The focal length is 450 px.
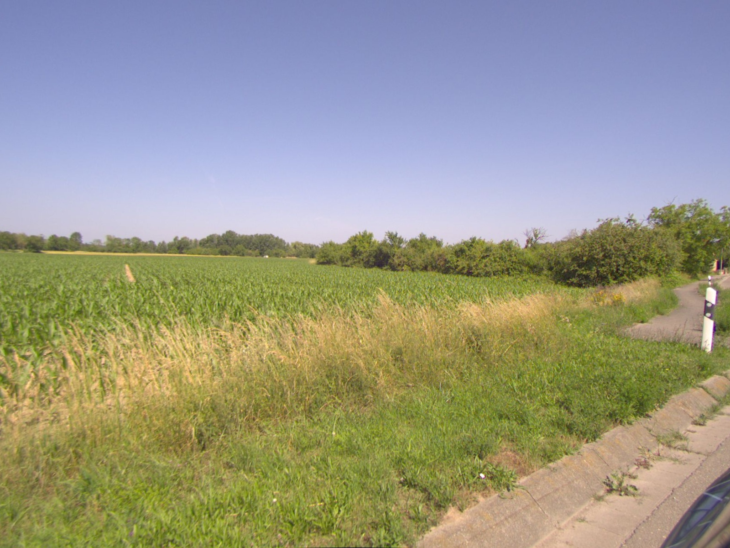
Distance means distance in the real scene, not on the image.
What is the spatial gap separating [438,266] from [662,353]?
61.7 metres

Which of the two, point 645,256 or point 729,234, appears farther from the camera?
point 729,234

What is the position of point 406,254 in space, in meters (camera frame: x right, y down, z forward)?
(6.87, -3.07, 74.29)

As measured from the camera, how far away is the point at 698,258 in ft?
188

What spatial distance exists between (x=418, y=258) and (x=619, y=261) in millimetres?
33174

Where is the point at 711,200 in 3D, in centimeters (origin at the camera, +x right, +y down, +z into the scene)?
(4354, -895, 5805)

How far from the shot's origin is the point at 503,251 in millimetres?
56245

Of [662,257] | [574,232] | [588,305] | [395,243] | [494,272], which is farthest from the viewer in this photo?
[395,243]

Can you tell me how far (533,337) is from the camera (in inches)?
276

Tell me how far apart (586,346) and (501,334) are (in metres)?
2.14

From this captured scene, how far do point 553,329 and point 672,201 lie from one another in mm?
64105

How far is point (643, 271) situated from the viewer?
40.5 metres

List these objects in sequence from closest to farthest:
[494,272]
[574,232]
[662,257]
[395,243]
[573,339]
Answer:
1. [573,339]
2. [662,257]
3. [574,232]
4. [494,272]
5. [395,243]

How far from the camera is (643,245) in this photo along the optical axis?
41871mm

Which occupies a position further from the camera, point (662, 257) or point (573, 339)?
point (662, 257)

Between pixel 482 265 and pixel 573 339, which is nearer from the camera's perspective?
pixel 573 339

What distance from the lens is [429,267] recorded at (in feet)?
223

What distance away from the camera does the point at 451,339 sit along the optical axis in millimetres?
7301

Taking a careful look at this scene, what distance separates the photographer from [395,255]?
7421 centimetres

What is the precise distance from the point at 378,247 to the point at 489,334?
71.9 m

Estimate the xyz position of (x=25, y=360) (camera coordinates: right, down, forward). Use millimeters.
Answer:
(-4733, 1162, 6217)

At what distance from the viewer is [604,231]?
44.3 metres

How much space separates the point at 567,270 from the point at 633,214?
8.51 metres
